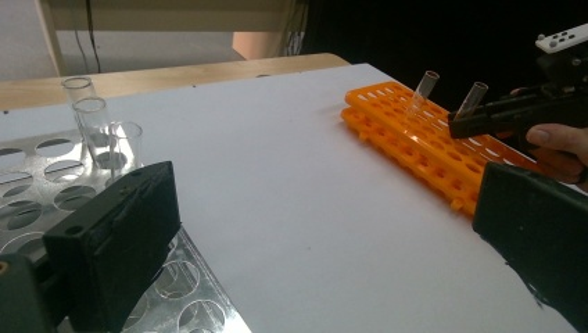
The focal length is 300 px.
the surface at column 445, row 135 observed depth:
36.7 cm
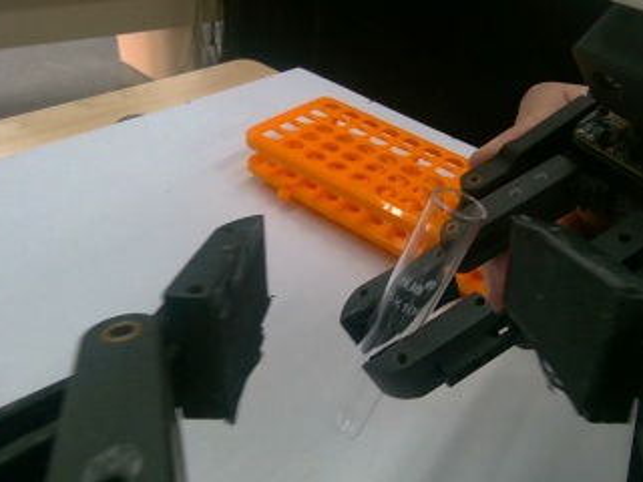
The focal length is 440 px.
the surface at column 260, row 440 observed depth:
22.9 cm
